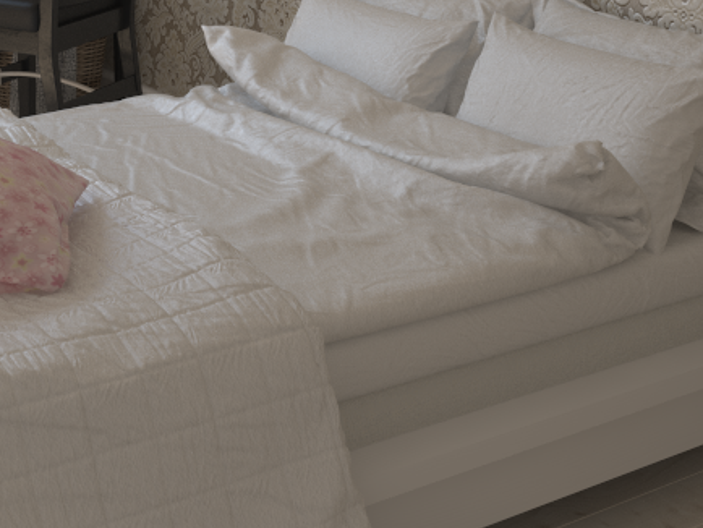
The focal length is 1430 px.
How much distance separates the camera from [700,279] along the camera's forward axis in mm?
2531

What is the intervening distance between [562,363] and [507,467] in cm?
19

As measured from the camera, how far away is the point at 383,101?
2.78 m

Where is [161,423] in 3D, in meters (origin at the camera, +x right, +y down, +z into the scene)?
(-0.24, 0.19, 1.82)

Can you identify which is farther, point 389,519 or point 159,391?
point 389,519

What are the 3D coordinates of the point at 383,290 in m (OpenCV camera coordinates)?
(0.04, 0.04, 2.13)

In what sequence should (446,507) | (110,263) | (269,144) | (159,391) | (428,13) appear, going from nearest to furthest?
(159,391), (110,263), (446,507), (269,144), (428,13)

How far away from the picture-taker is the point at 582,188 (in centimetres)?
235

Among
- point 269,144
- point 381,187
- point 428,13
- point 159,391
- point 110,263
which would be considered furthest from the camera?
point 428,13

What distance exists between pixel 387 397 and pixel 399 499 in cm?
14

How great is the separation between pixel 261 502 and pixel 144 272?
349 millimetres

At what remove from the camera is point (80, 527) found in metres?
1.77

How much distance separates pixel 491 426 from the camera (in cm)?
221

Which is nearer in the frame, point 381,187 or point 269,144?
point 381,187

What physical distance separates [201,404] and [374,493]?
33 centimetres

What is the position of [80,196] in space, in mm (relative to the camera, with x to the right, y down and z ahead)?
(-435, -103, 2297)

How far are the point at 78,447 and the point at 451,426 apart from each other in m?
0.63

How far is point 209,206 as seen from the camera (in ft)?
7.93

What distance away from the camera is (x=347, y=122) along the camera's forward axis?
274 cm

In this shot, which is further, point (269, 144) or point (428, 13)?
point (428, 13)

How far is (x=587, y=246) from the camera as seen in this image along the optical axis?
234 cm

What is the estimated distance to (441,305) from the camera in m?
2.16

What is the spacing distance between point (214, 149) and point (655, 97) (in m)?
0.81
